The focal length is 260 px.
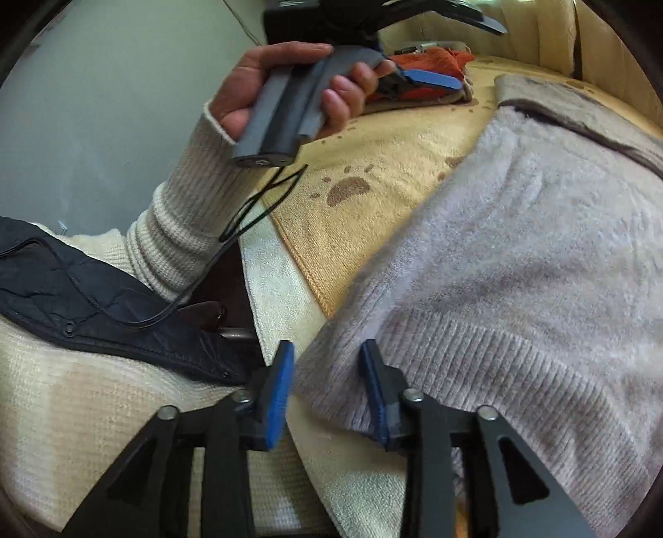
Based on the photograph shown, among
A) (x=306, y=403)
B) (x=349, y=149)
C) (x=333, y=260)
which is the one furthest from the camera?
(x=349, y=149)

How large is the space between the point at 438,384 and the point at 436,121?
0.276m

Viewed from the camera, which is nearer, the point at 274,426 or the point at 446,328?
the point at 274,426

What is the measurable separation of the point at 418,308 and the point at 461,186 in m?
0.092

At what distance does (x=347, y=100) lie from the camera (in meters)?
0.116

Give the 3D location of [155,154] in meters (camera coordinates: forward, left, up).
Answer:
(0.913, 0.828, 0.618)

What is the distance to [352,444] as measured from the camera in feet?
0.332

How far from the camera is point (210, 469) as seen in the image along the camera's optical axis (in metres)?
0.043

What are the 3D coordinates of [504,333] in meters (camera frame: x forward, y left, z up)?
(0.087, -0.075, -0.022)

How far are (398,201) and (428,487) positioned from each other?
175 millimetres

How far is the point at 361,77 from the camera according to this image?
4.34 inches

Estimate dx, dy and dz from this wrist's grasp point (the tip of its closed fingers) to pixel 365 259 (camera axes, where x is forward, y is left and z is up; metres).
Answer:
(0.030, -0.023, 0.051)

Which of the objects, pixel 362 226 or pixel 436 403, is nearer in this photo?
pixel 436 403

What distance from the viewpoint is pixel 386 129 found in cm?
25.5

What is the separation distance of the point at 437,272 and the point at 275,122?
4.57 inches

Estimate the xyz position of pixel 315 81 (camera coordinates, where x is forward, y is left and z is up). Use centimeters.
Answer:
(10.5, 0.6, 10.7)

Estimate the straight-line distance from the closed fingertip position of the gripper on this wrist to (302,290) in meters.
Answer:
0.053

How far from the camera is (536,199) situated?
121mm

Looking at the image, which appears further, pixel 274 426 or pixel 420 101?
pixel 420 101

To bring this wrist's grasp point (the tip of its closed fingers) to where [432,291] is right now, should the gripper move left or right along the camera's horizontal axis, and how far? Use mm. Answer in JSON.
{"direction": "right", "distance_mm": 50}

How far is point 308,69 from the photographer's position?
0.101 m

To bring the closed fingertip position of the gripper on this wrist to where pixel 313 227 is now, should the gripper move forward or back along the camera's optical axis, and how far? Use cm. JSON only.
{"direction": "forward", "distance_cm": 7.1}

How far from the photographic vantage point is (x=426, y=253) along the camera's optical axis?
0.421 feet

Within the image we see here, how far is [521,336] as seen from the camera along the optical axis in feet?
0.271

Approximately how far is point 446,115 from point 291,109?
9.13 inches

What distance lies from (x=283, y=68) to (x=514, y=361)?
0.183 m

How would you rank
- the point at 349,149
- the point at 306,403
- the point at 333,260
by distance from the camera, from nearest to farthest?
1. the point at 306,403
2. the point at 333,260
3. the point at 349,149
